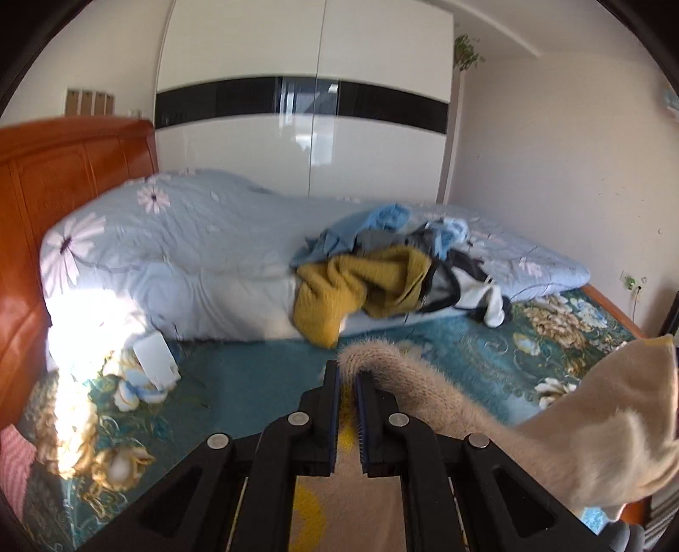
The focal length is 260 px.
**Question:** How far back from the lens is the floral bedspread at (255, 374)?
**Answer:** About 0.437 m from the camera.

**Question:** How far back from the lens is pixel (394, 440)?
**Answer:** About 0.075 m from the camera.

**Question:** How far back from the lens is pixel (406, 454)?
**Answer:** About 0.065 m from the camera.

